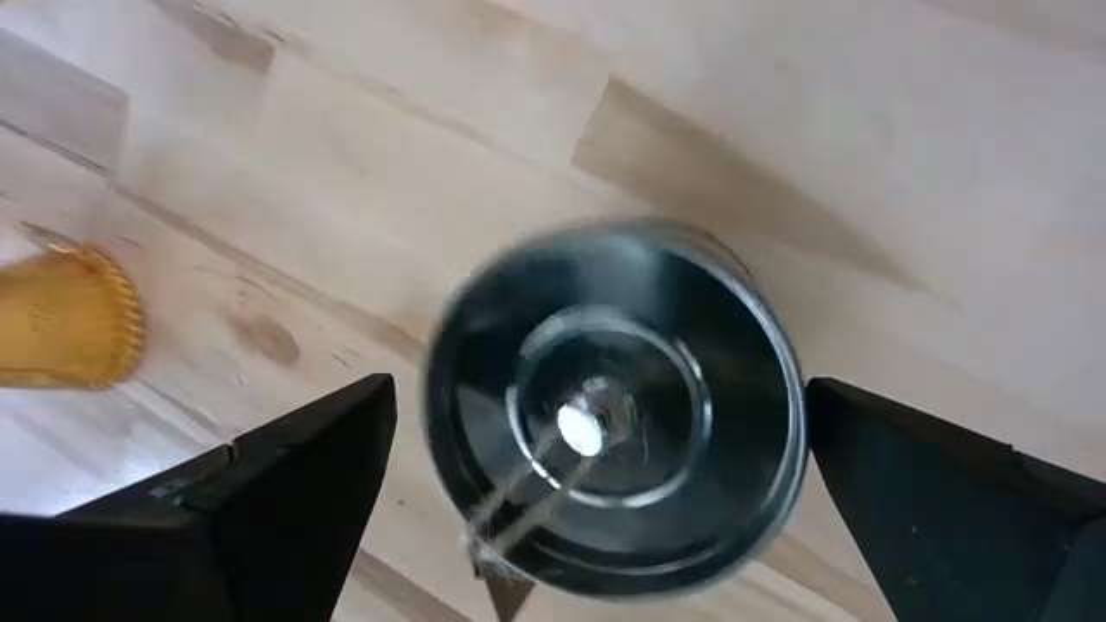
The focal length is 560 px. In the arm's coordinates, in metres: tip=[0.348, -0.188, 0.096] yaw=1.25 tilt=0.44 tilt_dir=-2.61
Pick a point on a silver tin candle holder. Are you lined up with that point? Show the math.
Silver tin candle holder: at (616, 415)
Spot straight below the gripper: (626, 397)
Error right in the image ≈ -0.003 m
Error up in the image ≈ -0.005 m
Image right, in the arm's axes = (cos(yaw), sin(yaw)) = (cos(1.25), sin(1.25)) = (0.315, 0.949)
Image up, in the arm's axes = (-sin(yaw), cos(yaw)) = (-0.949, 0.315)
Move = error right * image right + error up * image up = -0.003 * (0.315, 0.949) + (-0.005) * (-0.949, 0.315) = (0.004, -0.004) m
New position = tip + move = (0.348, -0.188) + (0.004, -0.004) = (0.352, -0.192) m
Distance to move = sqrt(0.004^2 + (-0.004)^2) = 0.006 m
Lined up (within 0.02 m)? 0.006 < 0.02, so yes
